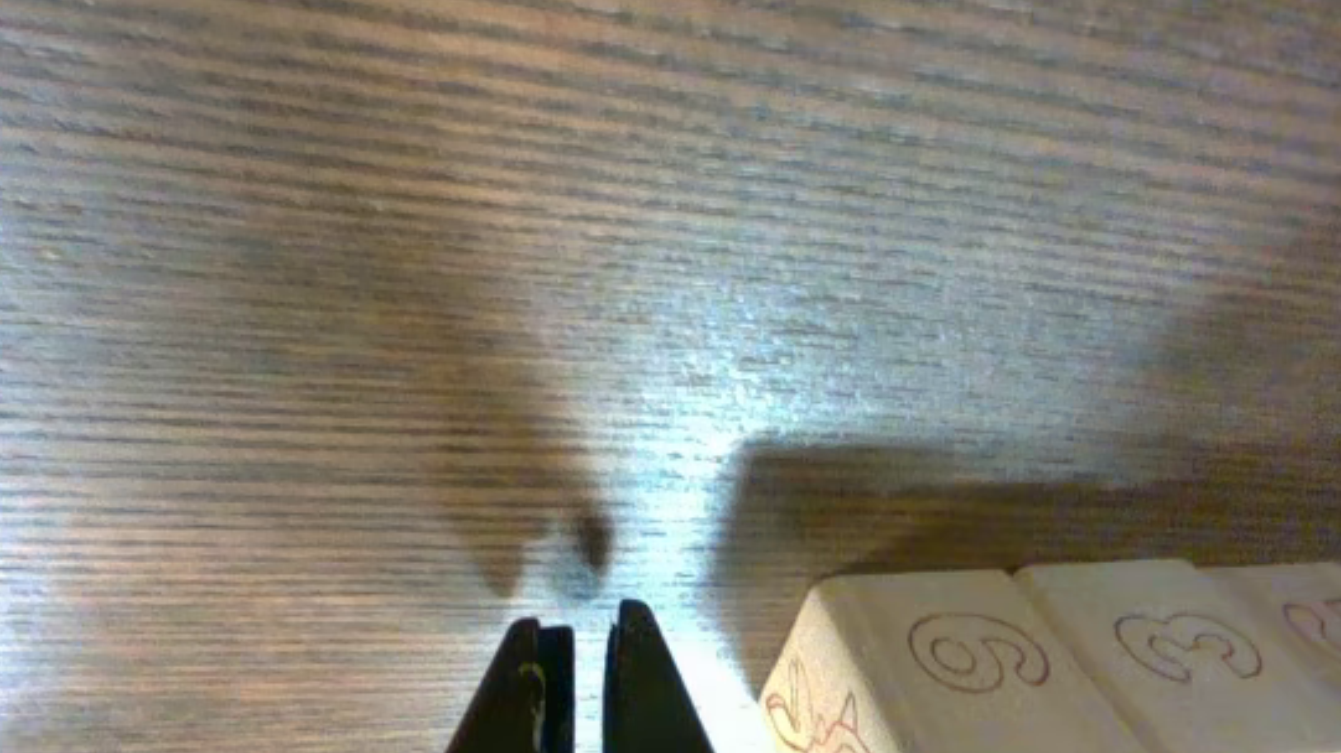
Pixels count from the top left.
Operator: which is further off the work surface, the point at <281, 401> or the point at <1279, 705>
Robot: The point at <1279, 705>.
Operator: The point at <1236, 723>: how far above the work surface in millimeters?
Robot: 28 mm.
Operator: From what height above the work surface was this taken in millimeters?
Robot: 66 mm.
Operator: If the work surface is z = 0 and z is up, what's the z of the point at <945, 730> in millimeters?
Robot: 26 mm.
